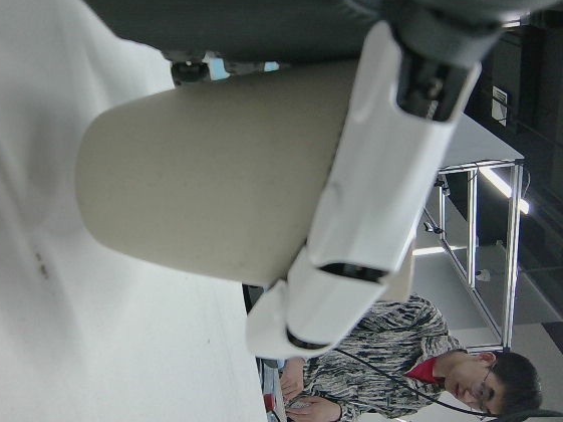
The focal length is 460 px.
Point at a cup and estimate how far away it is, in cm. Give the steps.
Location: (213, 181)
Edge pixels: (183, 269), (223, 81)
Size in pixels = sqrt((223 - 183)^2 + (269 - 81)^2) = 192 px
Real size: about 5.3 cm
Distance = focal length * real size / size in pixels = 460 * 5.3 / 192 = 12.7 cm
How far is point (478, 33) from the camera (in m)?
0.07
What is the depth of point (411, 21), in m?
0.07
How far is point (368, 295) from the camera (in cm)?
9.4
